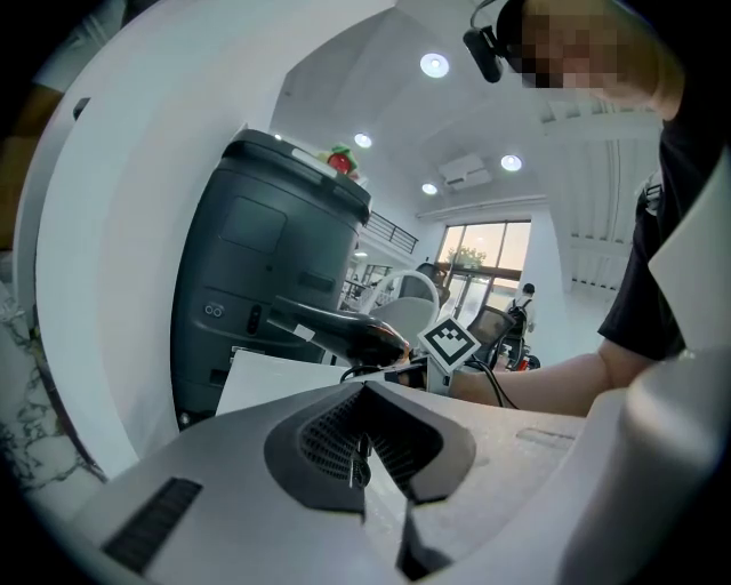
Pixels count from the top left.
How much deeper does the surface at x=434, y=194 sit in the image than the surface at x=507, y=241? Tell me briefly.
The surface at x=434, y=194 sits 1.41 metres further back.

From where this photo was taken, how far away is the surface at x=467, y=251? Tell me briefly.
About 5.44 metres from the camera.

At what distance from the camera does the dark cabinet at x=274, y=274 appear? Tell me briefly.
I'd estimate 0.46 metres.

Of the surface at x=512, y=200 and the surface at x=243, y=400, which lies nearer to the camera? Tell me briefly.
Going with the surface at x=243, y=400.

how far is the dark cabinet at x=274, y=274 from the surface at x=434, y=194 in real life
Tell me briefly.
~6.91 metres

